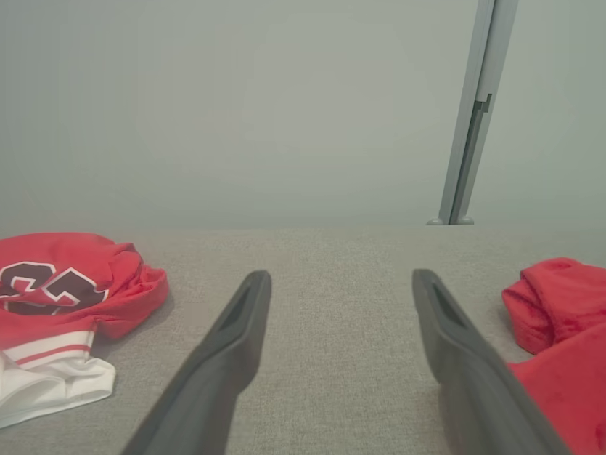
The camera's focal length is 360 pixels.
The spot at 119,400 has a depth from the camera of 244 mm.
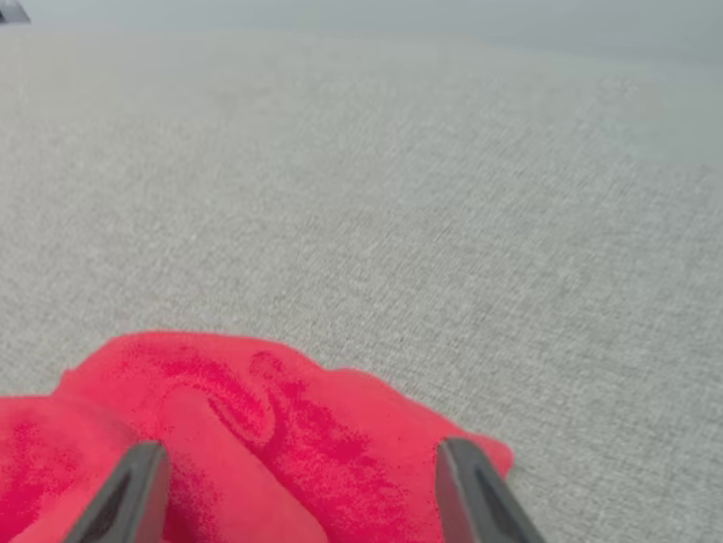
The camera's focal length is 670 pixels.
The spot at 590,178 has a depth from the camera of 229 mm.
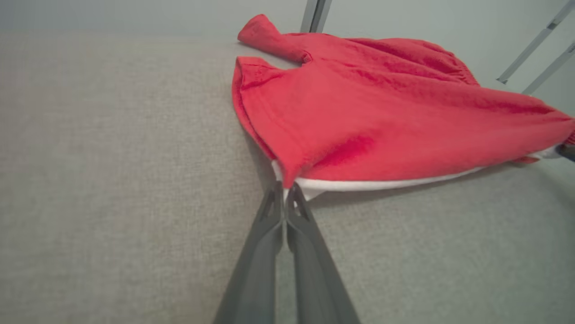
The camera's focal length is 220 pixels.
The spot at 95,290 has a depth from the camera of 89 mm.
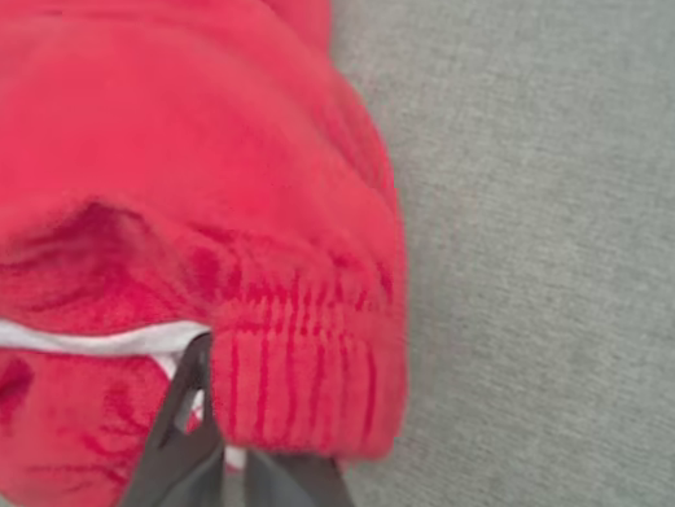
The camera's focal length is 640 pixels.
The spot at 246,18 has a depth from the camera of 159 mm.
